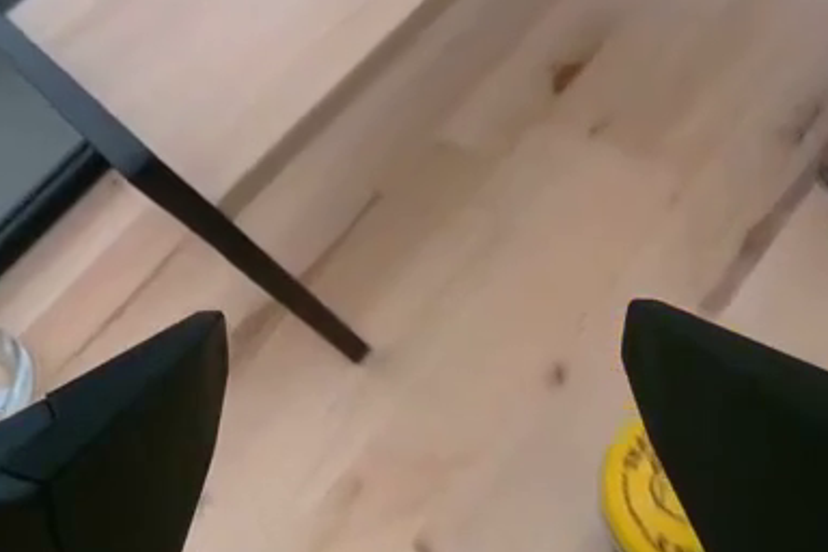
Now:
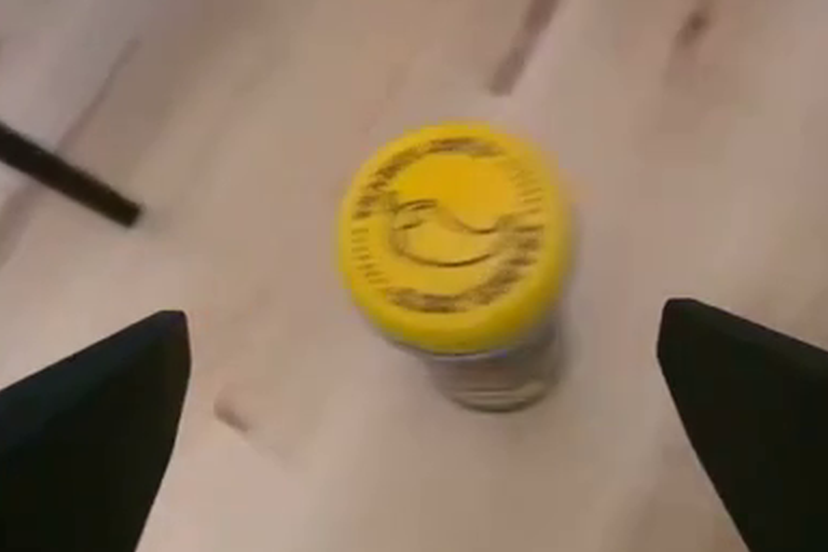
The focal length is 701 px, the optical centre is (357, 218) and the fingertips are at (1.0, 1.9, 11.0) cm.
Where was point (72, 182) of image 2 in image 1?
[309, 309]
